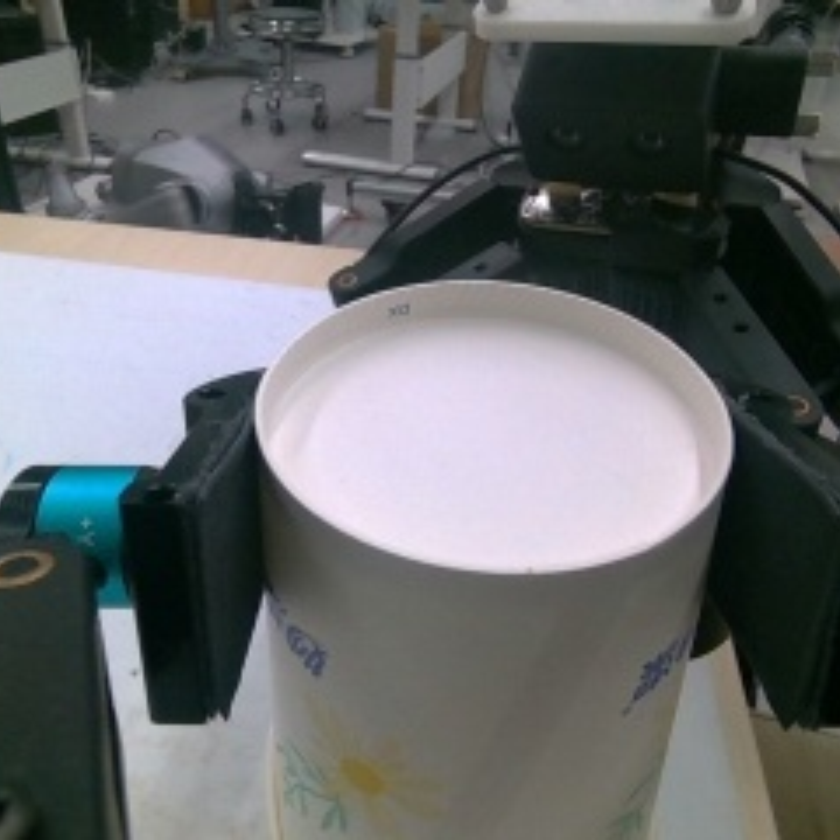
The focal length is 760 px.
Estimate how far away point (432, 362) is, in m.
0.098
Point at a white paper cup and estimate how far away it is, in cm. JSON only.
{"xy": [495, 428], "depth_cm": 8.8}
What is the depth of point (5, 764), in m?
0.048
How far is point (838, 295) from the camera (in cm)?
16.2
